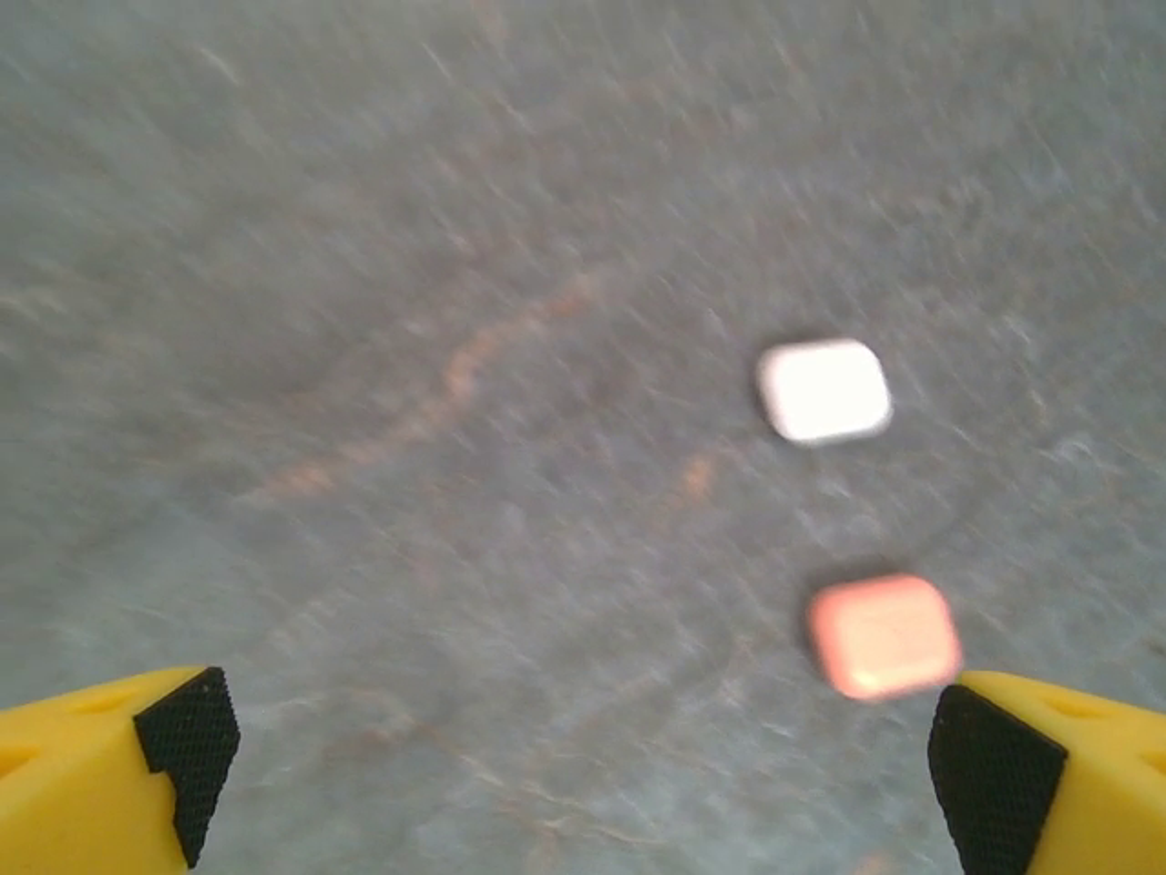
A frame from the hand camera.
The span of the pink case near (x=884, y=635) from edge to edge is 0.06 m.
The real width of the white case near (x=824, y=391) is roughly 0.06 m.
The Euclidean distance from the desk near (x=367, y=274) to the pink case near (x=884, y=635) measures 0.27 m.
